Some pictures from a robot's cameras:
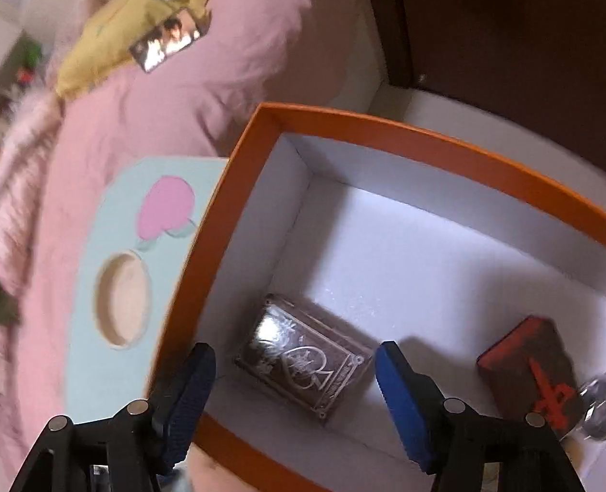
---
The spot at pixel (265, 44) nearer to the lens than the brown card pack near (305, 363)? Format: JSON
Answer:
{"value": false}
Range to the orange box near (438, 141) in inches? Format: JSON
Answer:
{"value_in": 3.3}
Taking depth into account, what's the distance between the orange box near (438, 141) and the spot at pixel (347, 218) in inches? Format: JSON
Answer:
{"value_in": 2.8}
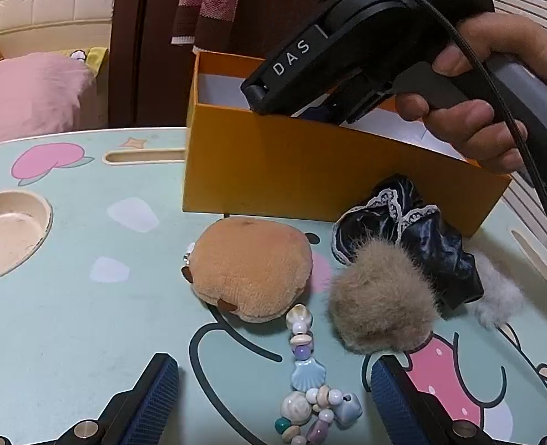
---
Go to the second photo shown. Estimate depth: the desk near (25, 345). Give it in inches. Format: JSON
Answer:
{"value_in": 4.1}
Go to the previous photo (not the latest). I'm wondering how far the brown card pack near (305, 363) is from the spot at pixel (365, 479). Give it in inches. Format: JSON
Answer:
{"value_in": 2.4}
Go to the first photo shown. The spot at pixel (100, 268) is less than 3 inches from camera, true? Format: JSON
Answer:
{"value": false}
